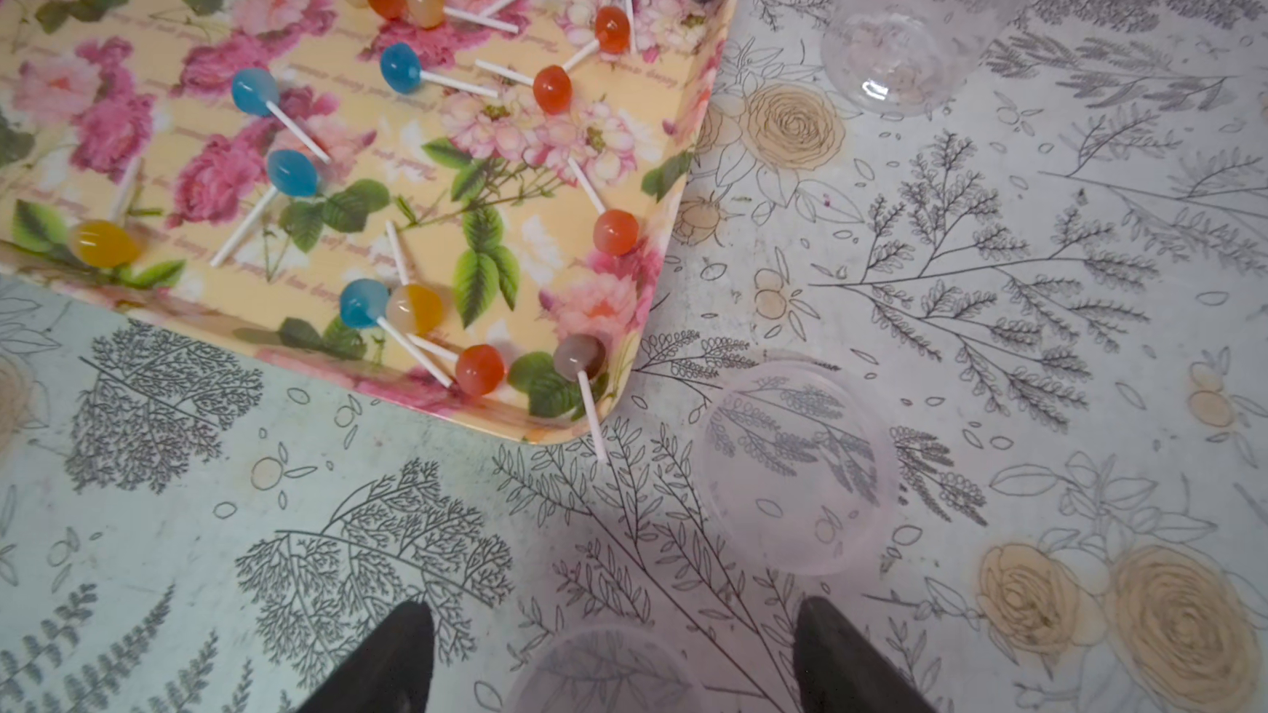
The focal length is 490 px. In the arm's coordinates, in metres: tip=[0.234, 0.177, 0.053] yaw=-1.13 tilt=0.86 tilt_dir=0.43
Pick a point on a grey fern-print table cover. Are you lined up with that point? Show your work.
Grey fern-print table cover: pixel (1042, 260)
Where the gripper would land, going straight down: (611, 616)
Gap right in the image ≈ 0.150 m
Gap up in the image ≈ 0.105 m
Image right, in the arm's axes = (cos(yaw), sin(yaw)) = (cos(-1.13), sin(-1.13)) = (0.427, -0.904)
Image up, in the arm's axes = (-sin(yaw), cos(yaw)) = (0.904, 0.427)
Move = gap right × image right + gap up × image up = 0.150 × (0.427, -0.904) + 0.105 × (0.904, 0.427) = (0.159, -0.091) m
New position = tip + move = (0.234, 0.177) + (0.159, -0.091) = (0.393, 0.086) m
Distance to move = √(0.159² + (-0.091)²) = 0.183 m
Lined up (within 0.02 m)? 0.183 ≥ 0.02, so no
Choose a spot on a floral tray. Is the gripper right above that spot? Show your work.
Floral tray: pixel (92, 33)
Where the gripper would land, going straight down: (611, 616)
Gap right in the image ≈ -0.208 m
Gap up in the image ≈ 0.193 m
Image right, in the arm's axes = (cos(yaw), sin(yaw)) = (cos(-1.13), sin(-1.13)) = (0.427, -0.904)
Image up, in the arm's axes = (-sin(yaw), cos(yaw)) = (0.904, 0.427)
Move = gap right × image right + gap up × image up = -0.208 × (0.427, -0.904) + 0.193 × (0.904, 0.427) = (0.086, 0.270) m
New position = tip + move = (0.234, 0.177) + (0.086, 0.270) = (0.320, 0.447) m
Distance to move = √(0.086² + 0.270²) = 0.283 m
Lined up (within 0.02 m)? 0.283 ≥ 0.02, so no
